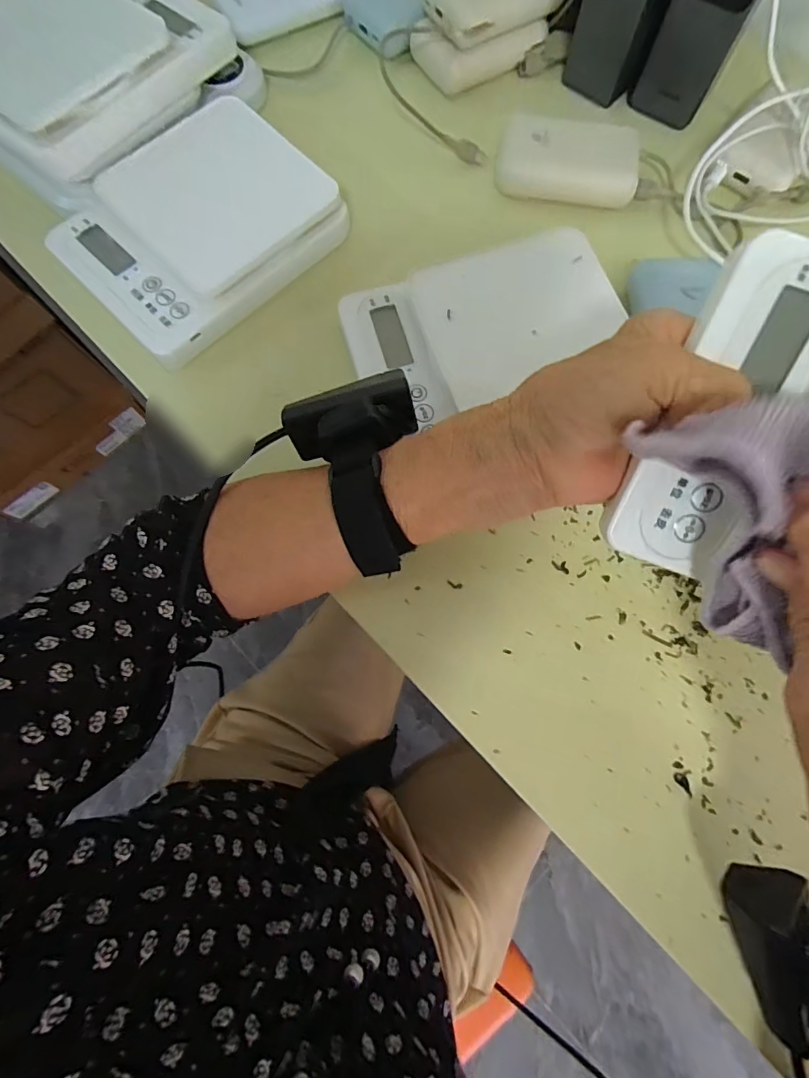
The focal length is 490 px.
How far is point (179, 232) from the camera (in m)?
0.32
